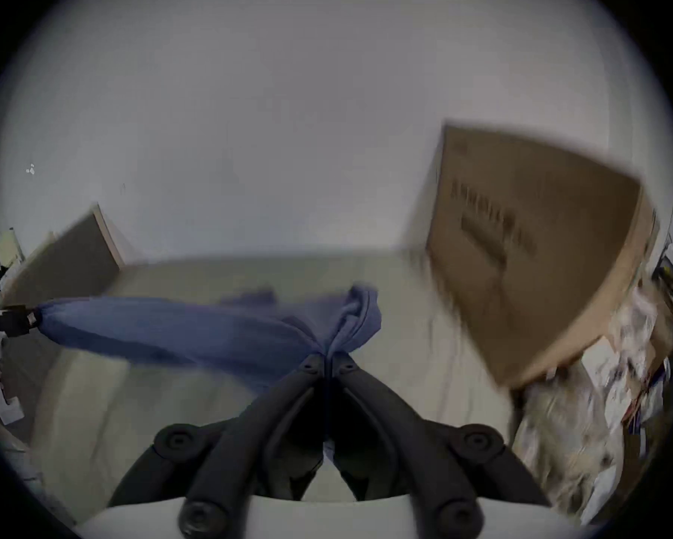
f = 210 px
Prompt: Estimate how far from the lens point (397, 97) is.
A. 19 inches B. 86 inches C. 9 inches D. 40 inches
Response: A.

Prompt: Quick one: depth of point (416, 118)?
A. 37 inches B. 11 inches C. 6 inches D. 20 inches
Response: D.

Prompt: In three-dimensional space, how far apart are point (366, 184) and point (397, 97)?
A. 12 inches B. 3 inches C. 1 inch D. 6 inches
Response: A.

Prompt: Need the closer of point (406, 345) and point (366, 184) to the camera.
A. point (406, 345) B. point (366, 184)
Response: A.

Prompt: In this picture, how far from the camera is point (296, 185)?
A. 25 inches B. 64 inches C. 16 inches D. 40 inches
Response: A.

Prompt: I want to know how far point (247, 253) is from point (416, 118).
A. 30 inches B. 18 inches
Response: A.

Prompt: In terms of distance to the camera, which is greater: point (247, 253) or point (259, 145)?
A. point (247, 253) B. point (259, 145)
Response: A.

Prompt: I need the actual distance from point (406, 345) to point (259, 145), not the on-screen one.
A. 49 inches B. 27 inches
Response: B.

